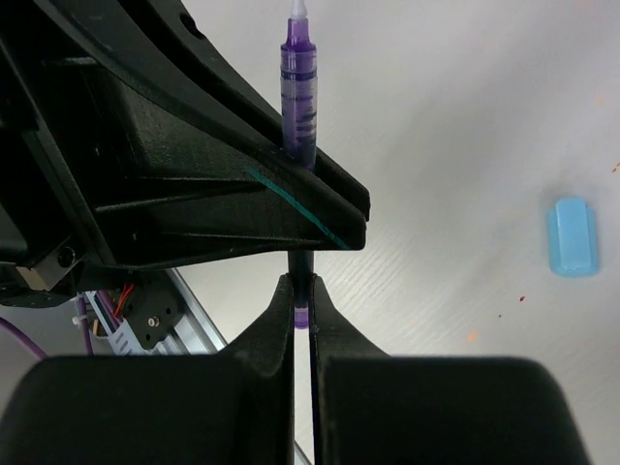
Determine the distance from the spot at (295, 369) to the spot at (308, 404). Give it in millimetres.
33 mm or so.

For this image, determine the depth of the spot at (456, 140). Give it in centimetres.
Estimated at 26.3 cm.

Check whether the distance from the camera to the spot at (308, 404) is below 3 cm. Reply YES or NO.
NO

